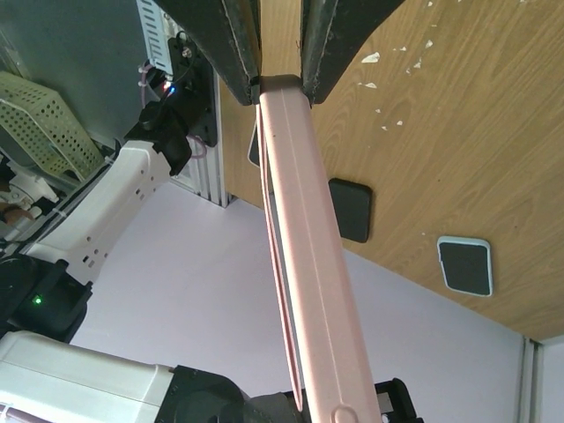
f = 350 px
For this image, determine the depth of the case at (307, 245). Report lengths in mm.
roughly 70 millimeters
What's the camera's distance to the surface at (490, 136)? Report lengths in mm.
roughly 396 millimeters
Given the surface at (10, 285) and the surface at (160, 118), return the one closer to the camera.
the surface at (10, 285)
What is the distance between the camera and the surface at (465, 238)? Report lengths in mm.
roughly 535 millimeters
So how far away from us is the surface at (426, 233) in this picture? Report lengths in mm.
roughly 571 millimeters
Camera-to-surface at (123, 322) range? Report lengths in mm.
roughly 667 millimeters
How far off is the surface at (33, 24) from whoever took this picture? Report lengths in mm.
roughly 628 millimeters
